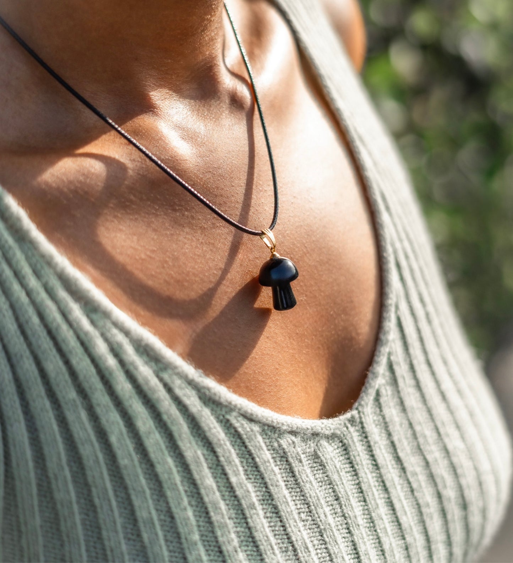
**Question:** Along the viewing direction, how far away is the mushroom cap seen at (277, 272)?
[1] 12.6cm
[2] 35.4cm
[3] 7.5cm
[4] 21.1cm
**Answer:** [2] 35.4cm

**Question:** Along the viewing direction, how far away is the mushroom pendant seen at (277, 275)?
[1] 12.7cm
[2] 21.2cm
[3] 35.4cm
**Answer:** [3] 35.4cm

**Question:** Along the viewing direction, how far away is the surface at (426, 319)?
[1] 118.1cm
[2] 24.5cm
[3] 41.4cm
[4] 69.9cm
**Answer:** [3] 41.4cm

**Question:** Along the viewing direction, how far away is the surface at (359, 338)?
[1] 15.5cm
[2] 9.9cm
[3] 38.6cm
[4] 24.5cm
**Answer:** [3] 38.6cm

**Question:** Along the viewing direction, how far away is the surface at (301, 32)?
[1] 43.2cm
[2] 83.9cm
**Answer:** [1] 43.2cm

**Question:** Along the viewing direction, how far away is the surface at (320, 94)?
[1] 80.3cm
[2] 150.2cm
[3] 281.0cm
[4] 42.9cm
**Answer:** [4] 42.9cm

